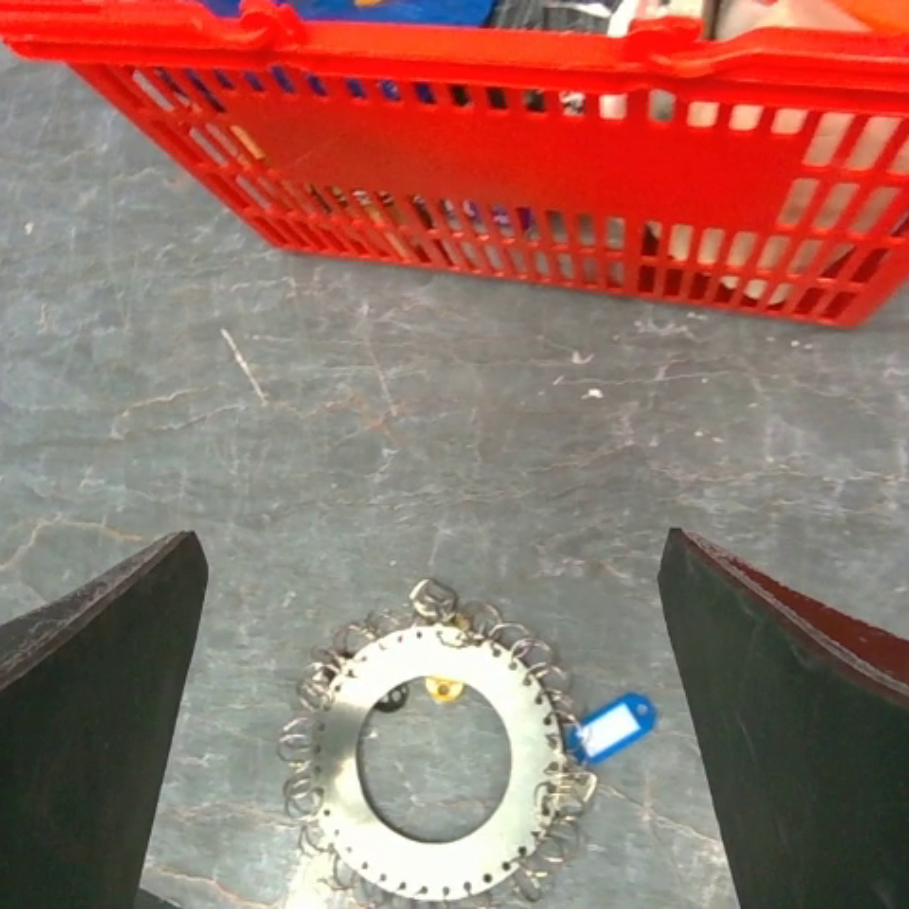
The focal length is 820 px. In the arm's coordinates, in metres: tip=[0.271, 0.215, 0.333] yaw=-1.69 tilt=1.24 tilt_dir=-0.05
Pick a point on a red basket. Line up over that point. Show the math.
Red basket: pixel (748, 175)
Where the gripper would land: (567, 685)
Offset right in the picture: about 0.099 m
Offset up in the picture: about 0.187 m
Picture right, in the arm's axes = (cos(yaw), sin(yaw)) = (cos(-1.69), sin(-1.69)) = (-0.119, -0.993)
Picture up, in the arm's axes = (-sin(yaw), cos(yaw)) = (0.993, -0.119)
Move = offset right * picture right + offset up * picture up = 0.099 * (-0.119, -0.993) + 0.187 * (0.993, -0.119) = (0.174, -0.121) m
New position = tip + move = (0.271, 0.215) + (0.174, -0.121) = (0.445, 0.094) m
Length of the move = sqrt(0.174^2 + (-0.121)^2) = 0.212 m
Already lined up (within 0.02 m)? 0.212 >= 0.02, so no
